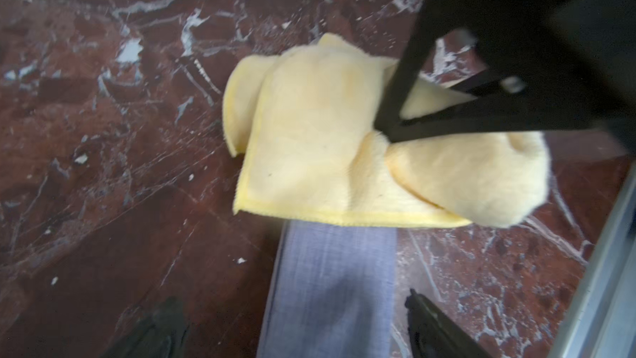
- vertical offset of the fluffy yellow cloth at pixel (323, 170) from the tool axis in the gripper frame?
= up by 3.3 centimeters
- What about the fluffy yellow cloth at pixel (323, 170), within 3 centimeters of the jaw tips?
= nope
